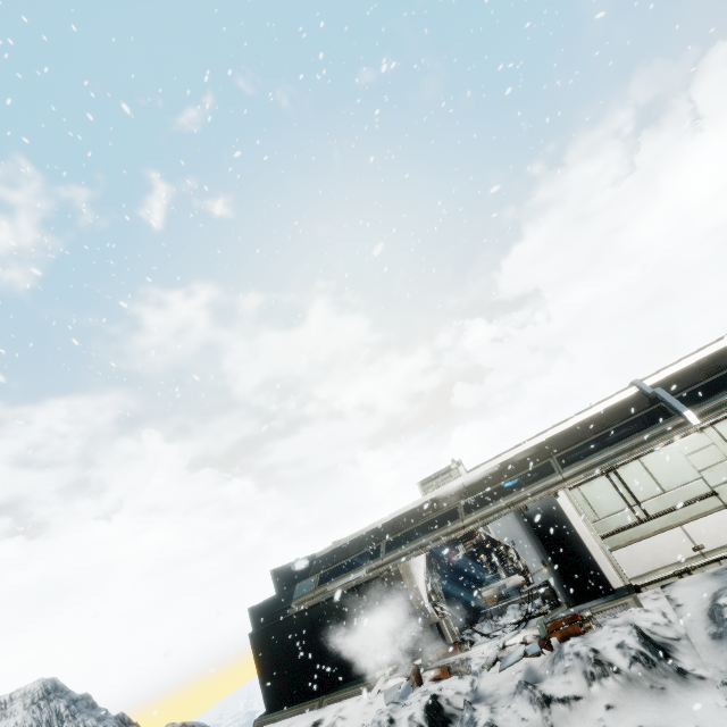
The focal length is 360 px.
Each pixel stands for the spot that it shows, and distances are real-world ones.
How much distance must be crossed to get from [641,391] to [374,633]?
12.6 metres

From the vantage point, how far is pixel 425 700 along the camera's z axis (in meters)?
8.82

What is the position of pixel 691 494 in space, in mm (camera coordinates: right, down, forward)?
(8403, 3364, 9320)

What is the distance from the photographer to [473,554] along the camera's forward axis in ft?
63.9

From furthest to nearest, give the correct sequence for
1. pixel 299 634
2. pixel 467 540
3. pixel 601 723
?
1. pixel 467 540
2. pixel 299 634
3. pixel 601 723

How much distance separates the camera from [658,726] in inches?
231

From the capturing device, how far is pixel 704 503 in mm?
9156

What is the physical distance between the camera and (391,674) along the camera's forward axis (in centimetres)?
1166

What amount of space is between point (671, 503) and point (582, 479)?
202 centimetres

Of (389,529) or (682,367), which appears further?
(389,529)

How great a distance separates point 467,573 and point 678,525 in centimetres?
1371

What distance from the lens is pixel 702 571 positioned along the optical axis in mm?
8945

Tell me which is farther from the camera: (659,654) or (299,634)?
(299,634)

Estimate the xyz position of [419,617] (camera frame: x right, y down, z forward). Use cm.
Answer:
(185, 836, 1198)

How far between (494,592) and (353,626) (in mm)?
7311

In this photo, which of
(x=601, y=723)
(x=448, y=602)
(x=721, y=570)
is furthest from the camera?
(x=448, y=602)

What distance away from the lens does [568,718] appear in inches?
262

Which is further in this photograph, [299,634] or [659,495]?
[299,634]

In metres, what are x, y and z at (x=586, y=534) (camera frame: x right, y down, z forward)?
(6.38, 4.89, 10.39)

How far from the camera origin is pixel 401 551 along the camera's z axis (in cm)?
1347

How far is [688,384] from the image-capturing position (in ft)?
37.5

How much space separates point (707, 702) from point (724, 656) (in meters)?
1.07

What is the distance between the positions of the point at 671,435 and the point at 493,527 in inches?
217
